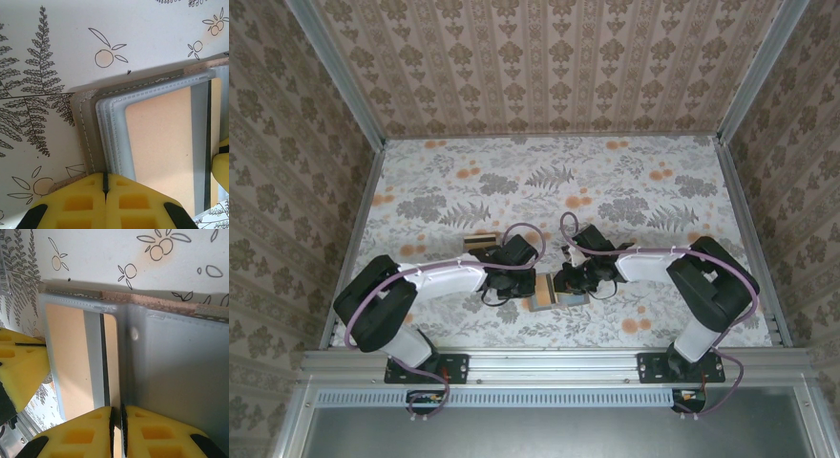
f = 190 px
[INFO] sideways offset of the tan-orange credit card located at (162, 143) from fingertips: Right 28 millimetres.
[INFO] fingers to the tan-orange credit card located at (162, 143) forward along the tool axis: 7 millimetres.
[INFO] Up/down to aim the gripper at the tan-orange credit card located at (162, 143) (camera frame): Up.
